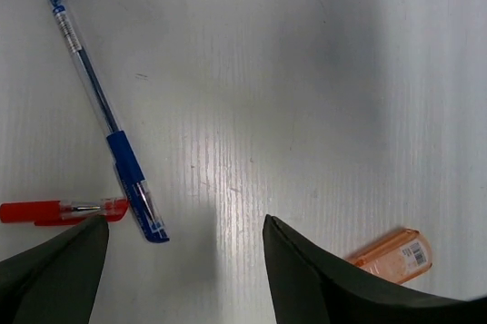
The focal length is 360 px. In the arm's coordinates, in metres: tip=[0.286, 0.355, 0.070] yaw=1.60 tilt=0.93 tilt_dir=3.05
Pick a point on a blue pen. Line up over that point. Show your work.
Blue pen: pixel (129, 171)
Going straight down, the gripper lands at: (173, 217)
Error right in the picture: about -0.024 m
Error up in the picture: about 0.025 m
Picture right, in the arm's axes = (cos(yaw), sin(yaw)) = (cos(1.60), sin(1.60)) = (-0.029, 1.000)
Picture up, in the arm's axes = (-sin(yaw), cos(yaw)) = (-1.000, -0.029)
Move = error right * picture right + error up * picture up = -0.024 * (-0.029, 1.000) + 0.025 * (-1.000, -0.029) = (-0.024, -0.025) m
New position = tip + move = (0.286, 0.355) + (-0.024, -0.025) = (0.262, 0.330) m
Length of the move = sqrt((-0.024)^2 + (-0.025)^2) = 0.035 m
Lined up before moving (within 0.02 m)? 0.035 >= 0.02, so no
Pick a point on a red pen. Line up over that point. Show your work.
Red pen: pixel (44, 213)
Going straight down, the gripper lands at: (173, 217)
Error right in the picture: about -0.068 m
Error up in the picture: about 0.002 m
Picture right, in the arm's axes = (cos(yaw), sin(yaw)) = (cos(1.60), sin(1.60)) = (-0.029, 1.000)
Picture up, in the arm's axes = (-sin(yaw), cos(yaw)) = (-1.000, -0.029)
Move = error right * picture right + error up * picture up = -0.068 * (-0.029, 1.000) + 0.002 * (-1.000, -0.029) = (0.000, -0.068) m
New position = tip + move = (0.286, 0.355) + (0.000, -0.068) = (0.286, 0.287) m
Length of the move = sqrt(0.000^2 + (-0.068)^2) = 0.068 m
Lined up before moving (within 0.02 m)? 0.068 >= 0.02, so no
